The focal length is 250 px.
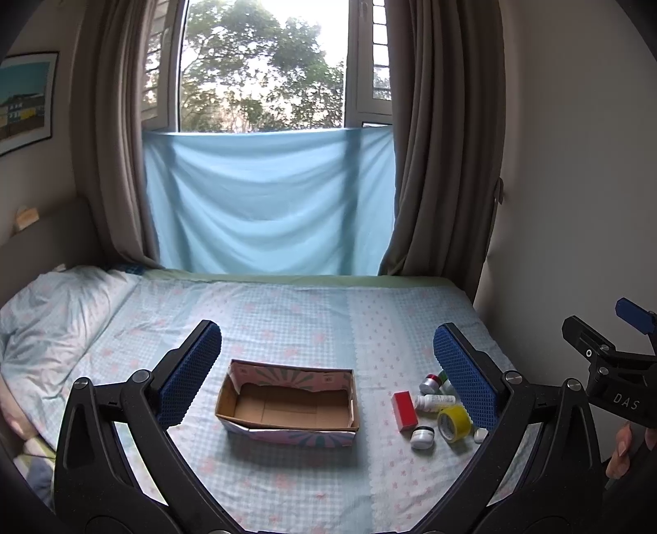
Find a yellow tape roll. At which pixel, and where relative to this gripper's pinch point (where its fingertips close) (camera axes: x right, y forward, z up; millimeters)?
[453,423], offset (288, 297, -359)

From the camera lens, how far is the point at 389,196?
3.830 feet

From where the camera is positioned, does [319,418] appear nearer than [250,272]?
Yes

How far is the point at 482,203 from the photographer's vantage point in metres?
0.93

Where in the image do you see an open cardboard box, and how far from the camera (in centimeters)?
(287, 404), 56.8 centimeters

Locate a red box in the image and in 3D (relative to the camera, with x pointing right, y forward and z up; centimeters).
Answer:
[405, 410], at (19.0, 51.9, -39.5)

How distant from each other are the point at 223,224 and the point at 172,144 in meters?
0.51

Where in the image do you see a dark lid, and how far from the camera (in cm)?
(421, 430), 45.8 cm

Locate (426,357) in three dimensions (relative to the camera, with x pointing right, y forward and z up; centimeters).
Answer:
(30.7, 70.6, -33.3)

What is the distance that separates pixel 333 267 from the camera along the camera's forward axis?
4.394 ft

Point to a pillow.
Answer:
[53,321]

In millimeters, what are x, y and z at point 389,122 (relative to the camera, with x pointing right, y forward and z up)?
(276, 1028, 589)

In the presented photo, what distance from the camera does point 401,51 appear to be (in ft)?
2.36

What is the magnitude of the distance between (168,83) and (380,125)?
1.09m

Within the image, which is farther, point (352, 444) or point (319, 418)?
point (319, 418)

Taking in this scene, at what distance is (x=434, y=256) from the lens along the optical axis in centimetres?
110.2

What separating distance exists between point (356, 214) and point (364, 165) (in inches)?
9.42

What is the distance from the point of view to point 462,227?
3.376 ft

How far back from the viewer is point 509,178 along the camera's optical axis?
838mm

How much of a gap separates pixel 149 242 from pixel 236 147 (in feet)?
2.31

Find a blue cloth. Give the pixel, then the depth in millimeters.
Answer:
(267, 205), 1179 millimeters

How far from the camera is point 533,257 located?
0.72 meters

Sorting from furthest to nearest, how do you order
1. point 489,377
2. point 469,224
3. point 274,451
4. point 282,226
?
point 282,226 > point 469,224 > point 274,451 > point 489,377
